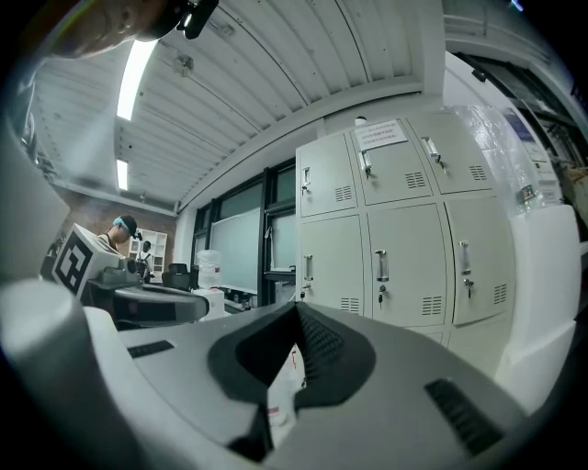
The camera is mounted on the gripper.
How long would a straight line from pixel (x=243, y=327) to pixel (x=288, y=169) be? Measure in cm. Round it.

215 cm

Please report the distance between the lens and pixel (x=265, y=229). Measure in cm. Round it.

176 cm

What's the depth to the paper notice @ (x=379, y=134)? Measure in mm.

499 mm

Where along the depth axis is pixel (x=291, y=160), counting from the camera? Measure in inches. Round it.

70 in

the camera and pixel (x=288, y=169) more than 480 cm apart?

no

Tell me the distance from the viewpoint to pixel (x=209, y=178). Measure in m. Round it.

2.42 m

